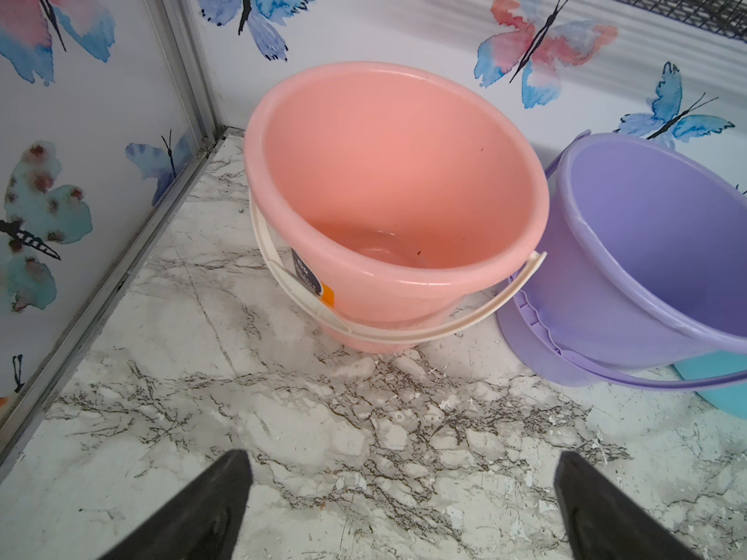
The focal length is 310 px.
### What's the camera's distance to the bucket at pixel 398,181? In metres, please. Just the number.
0.333

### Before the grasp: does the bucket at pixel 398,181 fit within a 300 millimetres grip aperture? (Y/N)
Y.

